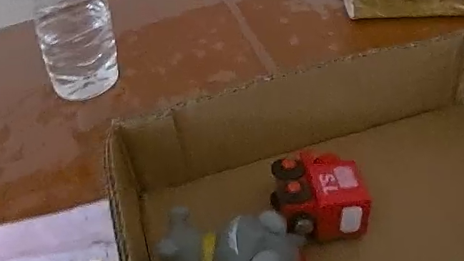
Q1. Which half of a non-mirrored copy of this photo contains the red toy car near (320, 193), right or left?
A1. Right

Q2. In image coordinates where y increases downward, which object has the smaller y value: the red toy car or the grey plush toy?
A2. The red toy car

